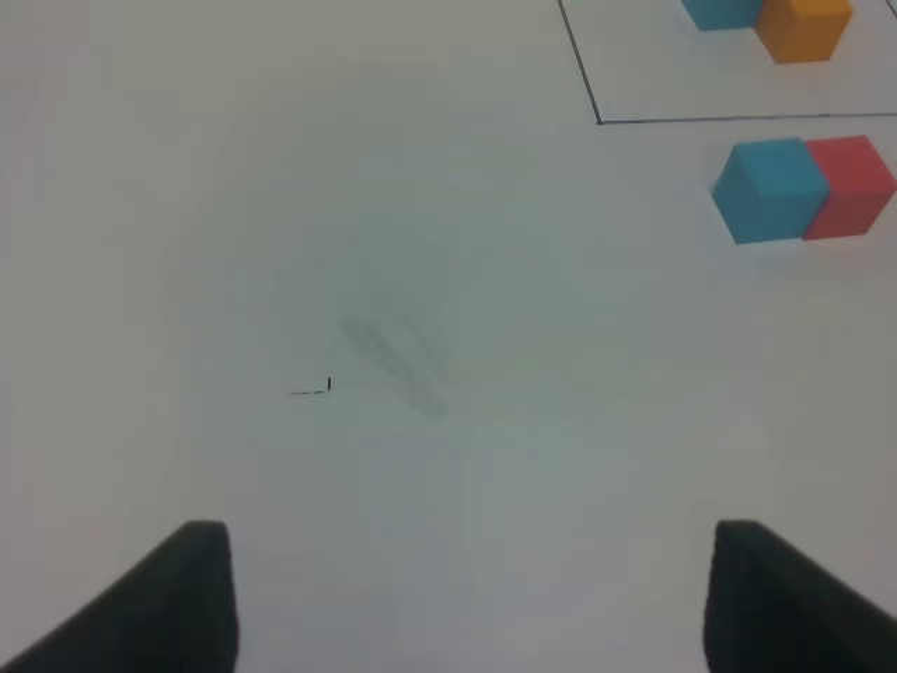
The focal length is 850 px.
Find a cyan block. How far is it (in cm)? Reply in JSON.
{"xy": [771, 192], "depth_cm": 43.1}
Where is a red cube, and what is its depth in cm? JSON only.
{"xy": [864, 185], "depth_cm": 43.6}
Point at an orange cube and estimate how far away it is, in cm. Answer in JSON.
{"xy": [799, 31], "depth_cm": 53.5}
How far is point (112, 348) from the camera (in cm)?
39.8
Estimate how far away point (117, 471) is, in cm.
36.3
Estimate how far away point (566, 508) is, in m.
0.364
